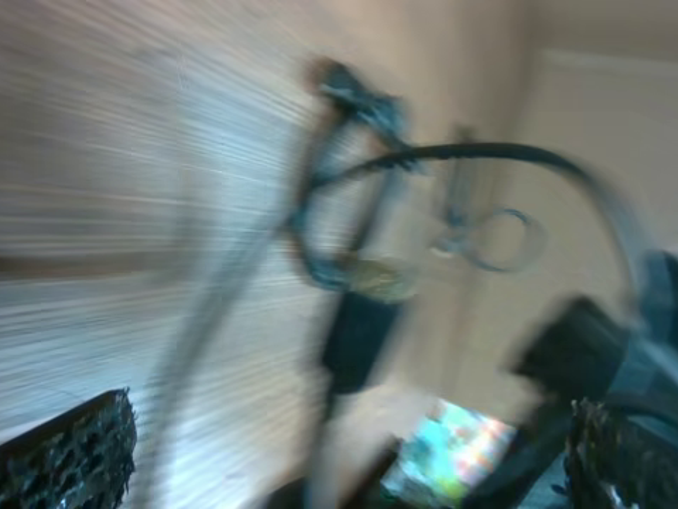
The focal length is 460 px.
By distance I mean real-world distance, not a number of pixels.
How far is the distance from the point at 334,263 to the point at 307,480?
0.644ft

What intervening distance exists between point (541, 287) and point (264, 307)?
830mm

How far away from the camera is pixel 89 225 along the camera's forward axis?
144 mm

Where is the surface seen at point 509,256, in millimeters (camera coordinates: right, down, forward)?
(364, 5, 964)

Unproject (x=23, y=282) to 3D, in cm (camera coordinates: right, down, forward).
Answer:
(-8.8, 0.8, 13.1)

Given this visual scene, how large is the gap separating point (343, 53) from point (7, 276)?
0.189 metres

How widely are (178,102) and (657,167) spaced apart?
96.0cm

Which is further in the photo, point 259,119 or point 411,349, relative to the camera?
point 411,349

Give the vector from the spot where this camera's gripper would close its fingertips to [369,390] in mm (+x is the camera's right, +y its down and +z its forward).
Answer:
(29, 107, 377)

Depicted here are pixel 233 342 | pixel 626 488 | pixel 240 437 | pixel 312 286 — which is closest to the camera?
pixel 626 488

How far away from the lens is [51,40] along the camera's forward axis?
0.120 meters

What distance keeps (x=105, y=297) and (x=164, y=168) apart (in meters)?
0.048

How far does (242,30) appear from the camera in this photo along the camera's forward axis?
0.177 meters

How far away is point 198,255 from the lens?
0.192 metres

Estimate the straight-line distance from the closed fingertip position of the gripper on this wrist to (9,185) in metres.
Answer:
0.106

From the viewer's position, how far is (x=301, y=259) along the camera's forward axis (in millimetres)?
269

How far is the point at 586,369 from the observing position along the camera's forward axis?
172 millimetres

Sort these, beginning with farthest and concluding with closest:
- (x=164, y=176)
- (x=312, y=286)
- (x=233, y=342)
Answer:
(x=312, y=286) → (x=233, y=342) → (x=164, y=176)

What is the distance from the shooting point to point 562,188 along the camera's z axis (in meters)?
0.917

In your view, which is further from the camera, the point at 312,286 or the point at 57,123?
the point at 312,286

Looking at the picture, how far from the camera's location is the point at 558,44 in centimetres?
88.3

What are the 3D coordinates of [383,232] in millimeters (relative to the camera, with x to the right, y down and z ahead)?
(37, -18, 379)

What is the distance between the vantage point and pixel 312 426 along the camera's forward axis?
0.361 meters

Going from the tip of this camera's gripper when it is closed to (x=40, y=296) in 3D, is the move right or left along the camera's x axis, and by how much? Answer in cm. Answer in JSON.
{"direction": "left", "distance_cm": 9.0}

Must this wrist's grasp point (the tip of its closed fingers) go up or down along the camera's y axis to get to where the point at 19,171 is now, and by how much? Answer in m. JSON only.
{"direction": "up", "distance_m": 0.056}

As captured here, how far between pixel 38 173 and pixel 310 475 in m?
0.337
